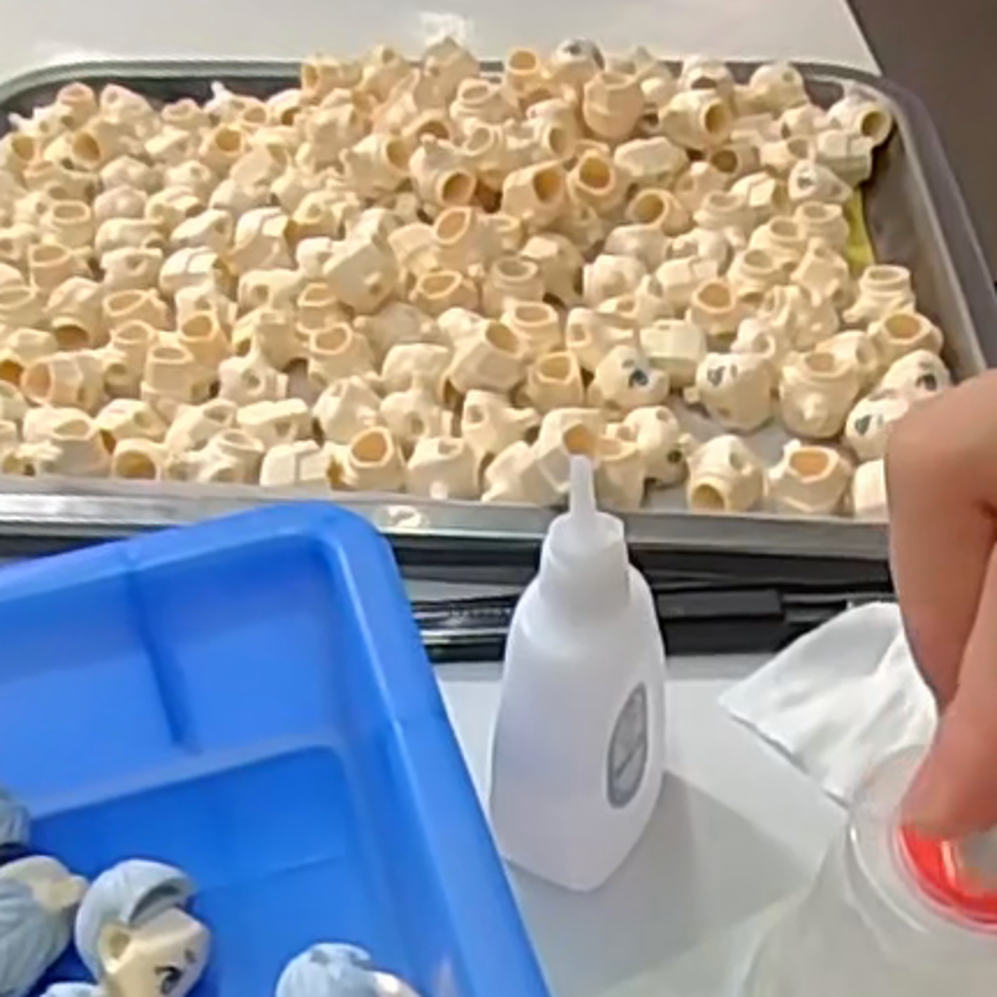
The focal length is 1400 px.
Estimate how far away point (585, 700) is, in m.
0.250
